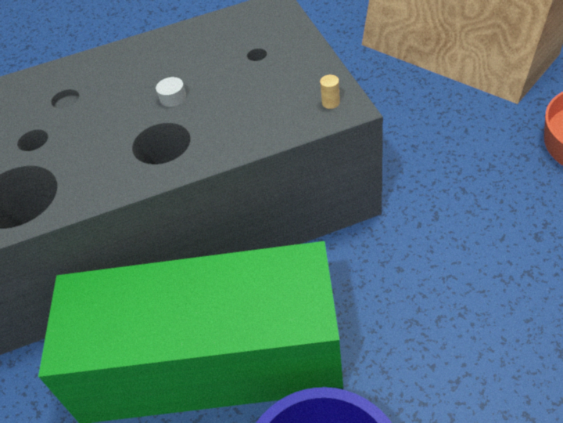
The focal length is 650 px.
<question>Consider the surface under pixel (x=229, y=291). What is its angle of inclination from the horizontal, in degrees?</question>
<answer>About 0 degrees.</answer>
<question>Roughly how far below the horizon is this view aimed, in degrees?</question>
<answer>About 49 degrees.</answer>
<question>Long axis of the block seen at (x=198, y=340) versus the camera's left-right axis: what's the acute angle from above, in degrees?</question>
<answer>About 4 degrees.</answer>
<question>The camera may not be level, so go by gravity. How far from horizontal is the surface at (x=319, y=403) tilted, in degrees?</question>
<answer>About 89 degrees.</answer>
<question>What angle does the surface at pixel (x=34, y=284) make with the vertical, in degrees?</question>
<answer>About 0 degrees.</answer>
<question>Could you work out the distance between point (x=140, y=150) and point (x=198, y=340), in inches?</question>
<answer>About 4 inches.</answer>
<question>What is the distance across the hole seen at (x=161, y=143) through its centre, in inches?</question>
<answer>About 1 inch.</answer>
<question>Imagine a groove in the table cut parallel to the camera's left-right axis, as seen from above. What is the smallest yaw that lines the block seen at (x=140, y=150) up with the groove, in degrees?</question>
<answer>About 20 degrees.</answer>
